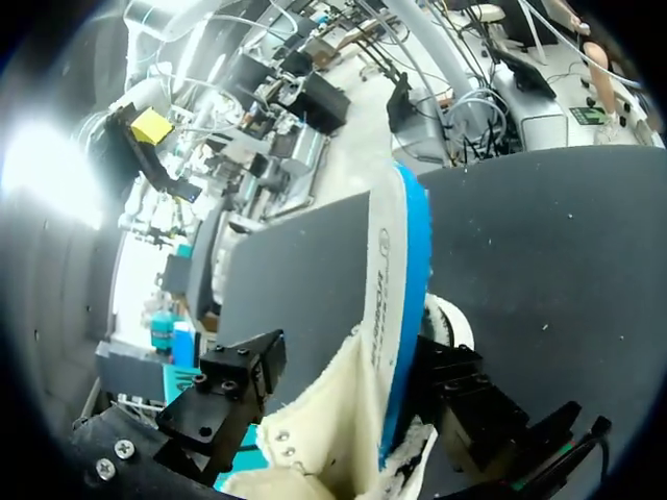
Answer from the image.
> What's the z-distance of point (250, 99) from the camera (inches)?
61.4 in
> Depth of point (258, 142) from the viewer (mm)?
1739 mm
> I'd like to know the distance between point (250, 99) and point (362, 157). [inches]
49.8 in
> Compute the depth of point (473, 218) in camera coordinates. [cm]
14.8 cm
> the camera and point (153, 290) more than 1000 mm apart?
Yes
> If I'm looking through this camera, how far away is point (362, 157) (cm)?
144.7 cm
